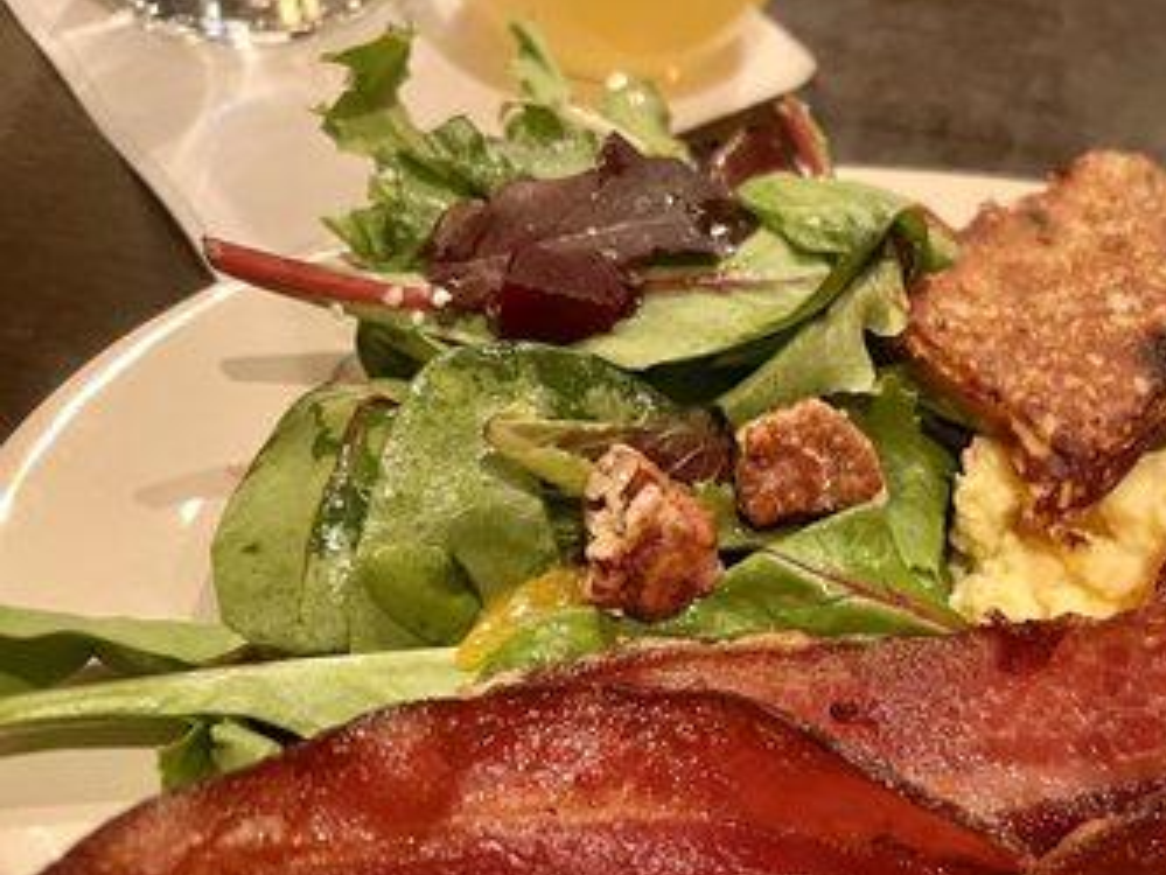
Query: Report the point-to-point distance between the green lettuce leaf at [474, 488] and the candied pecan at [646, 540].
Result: about 3.2 centimeters
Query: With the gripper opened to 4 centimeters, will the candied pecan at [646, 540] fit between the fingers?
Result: yep
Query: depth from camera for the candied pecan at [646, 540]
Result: about 42.4 centimeters
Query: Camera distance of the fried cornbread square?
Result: about 46.7 centimeters
